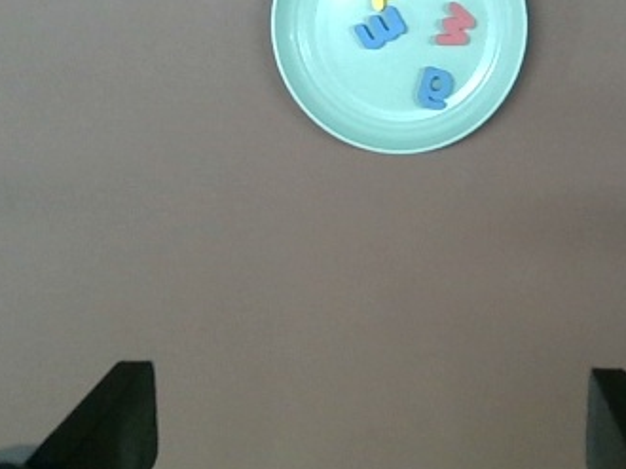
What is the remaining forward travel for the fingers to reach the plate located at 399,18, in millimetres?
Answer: 436 mm
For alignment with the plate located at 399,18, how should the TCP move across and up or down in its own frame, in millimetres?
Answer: 7 mm left / 111 mm up
